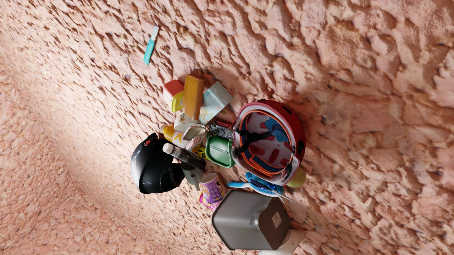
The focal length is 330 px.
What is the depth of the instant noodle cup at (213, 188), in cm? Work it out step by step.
Endpoints: (204, 175), (220, 201)
True size ≈ 12.7 cm
Apparent size = √((220 - 204)² + (201 - 175)²) = 31 px
Depth = focal length × true size / apparent size = 330 × 12.7 / 31 = 135.2 cm
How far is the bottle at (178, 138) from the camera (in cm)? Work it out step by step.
Endpoints: (160, 127), (198, 150)
True size ≈ 17.9 cm
Apparent size = √((198 - 160)² + (150 - 127)²) = 44 px
Depth = focal length × true size / apparent size = 330 × 17.9 / 44 = 134.2 cm
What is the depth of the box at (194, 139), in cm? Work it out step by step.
Endpoints: (192, 125), (192, 149)
True size ≈ 8.4 cm
Apparent size = 149 - 125 = 24 px
Depth = focal length × true size / apparent size = 330 × 8.4 / 24 = 115.5 cm
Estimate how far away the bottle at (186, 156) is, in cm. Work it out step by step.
Endpoints: (163, 146), (205, 166)
True size ≈ 18.3 cm
Apparent size = √((205 - 163)² + (166 - 146)²) = 47 px
Depth = focal length × true size / apparent size = 330 × 18.3 / 47 = 128.5 cm
